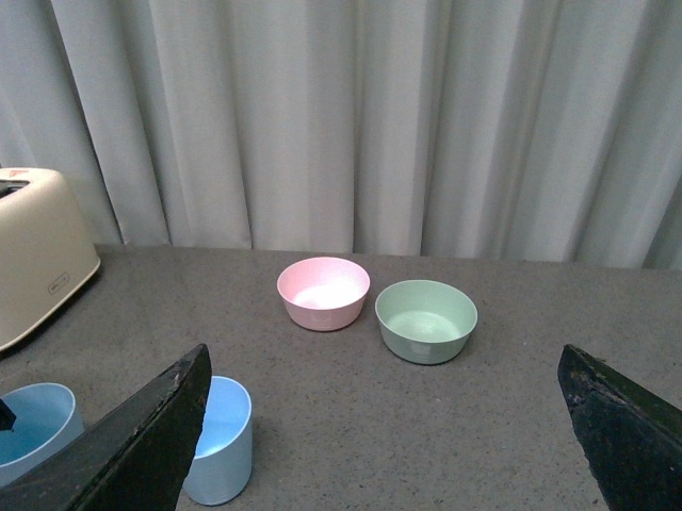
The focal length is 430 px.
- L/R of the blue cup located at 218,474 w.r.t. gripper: Left
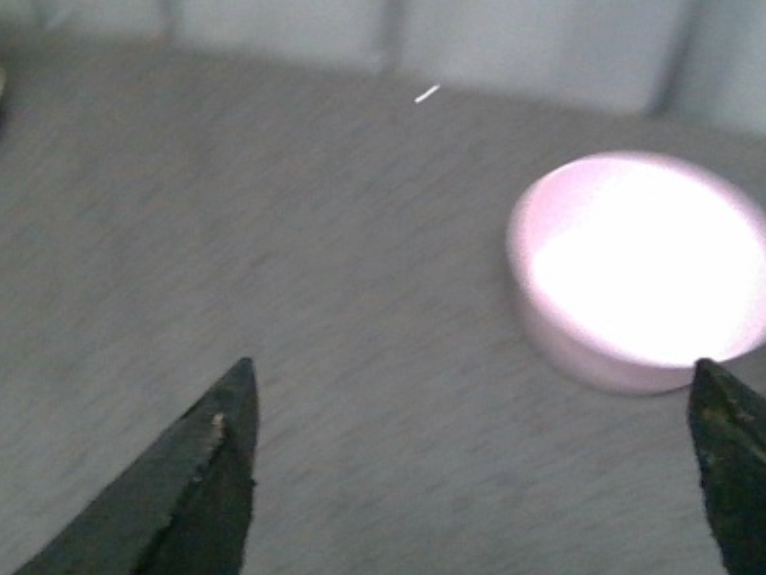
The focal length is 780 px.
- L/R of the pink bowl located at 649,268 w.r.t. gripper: Right
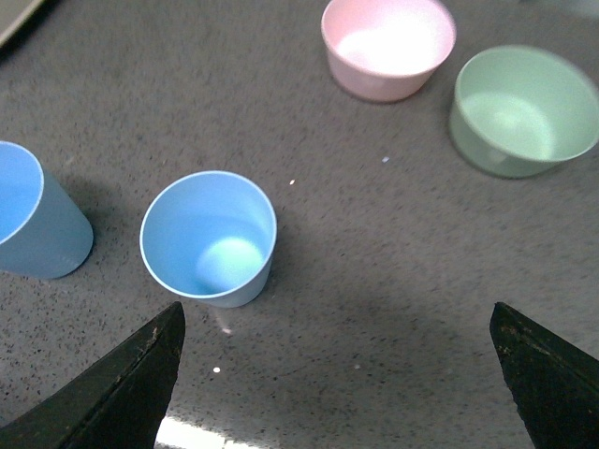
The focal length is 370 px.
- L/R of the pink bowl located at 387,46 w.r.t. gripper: Right
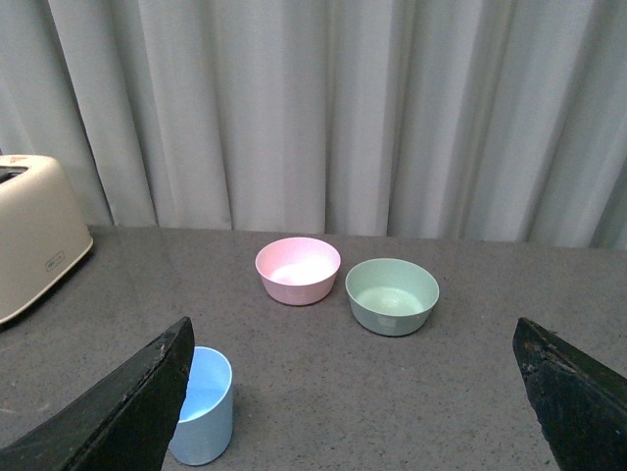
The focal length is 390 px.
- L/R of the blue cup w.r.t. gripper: Left
